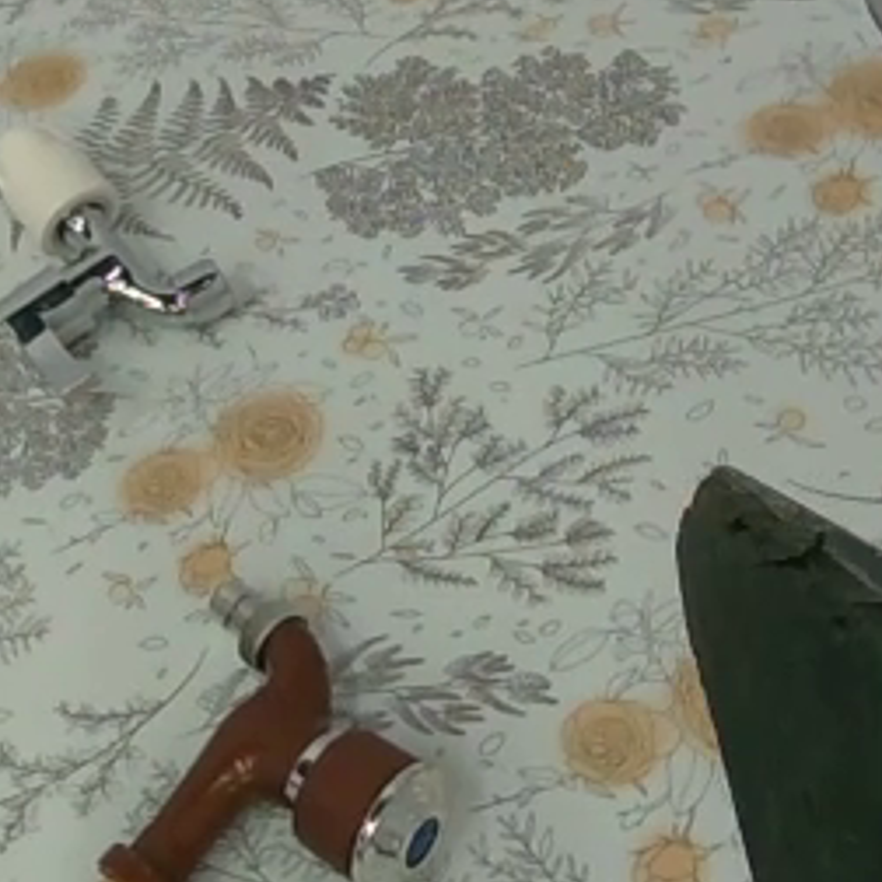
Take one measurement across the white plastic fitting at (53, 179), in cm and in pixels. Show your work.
True size ≈ 3.4 cm
Edge pixels: (16, 213), (81, 155)
Size in pixels = √((81 - 16)² + (213 - 155)²) = 87 px
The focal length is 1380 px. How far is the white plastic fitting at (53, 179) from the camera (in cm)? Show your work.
Distance = focal length × true size / size in pixels = 1380 × 3.4 / 87 = 53.9 cm
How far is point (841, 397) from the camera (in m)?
0.46
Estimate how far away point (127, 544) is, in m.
0.47
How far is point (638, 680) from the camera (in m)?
0.41
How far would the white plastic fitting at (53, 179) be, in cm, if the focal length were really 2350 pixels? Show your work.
Distance = focal length × true size / size in pixels = 2350 × 3.4 / 87 = 91.8 cm
